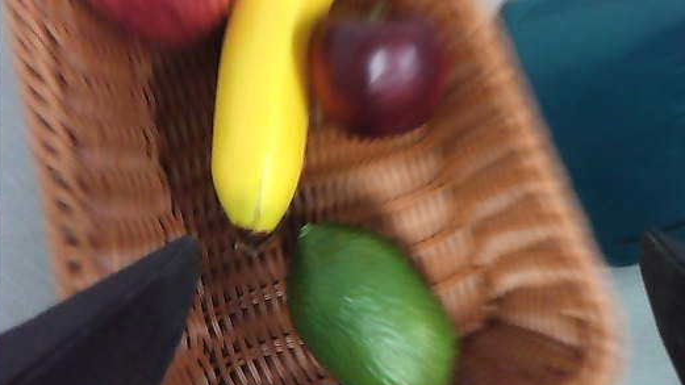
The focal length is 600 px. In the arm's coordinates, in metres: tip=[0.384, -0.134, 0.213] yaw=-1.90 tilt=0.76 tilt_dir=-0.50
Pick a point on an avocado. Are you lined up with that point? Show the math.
Avocado: at (370, 317)
Where the gripper would land, going straight down: (375, 299)
Error right in the image ≈ -0.002 m
Error up in the image ≈ -0.006 m
Image right, in the arm's axes = (cos(yaw), sin(yaw)) = (cos(-1.90), sin(-1.90)) = (-0.323, -0.946)
Image up, in the arm's axes = (-sin(yaw), cos(yaw)) = (0.946, -0.323)
Move = error right * image right + error up * image up = -0.002 * (-0.323, -0.946) + (-0.006) * (0.946, -0.323) = (-0.005, 0.004) m
Goal = tip + move = (0.384, -0.134) + (-0.005, 0.004) = (0.379, -0.130) m
Length of the move = sqrt((-0.005)^2 + 0.004^2) = 0.006 m
Lined up (within 0.02 m)? 0.006 < 0.02, so yes
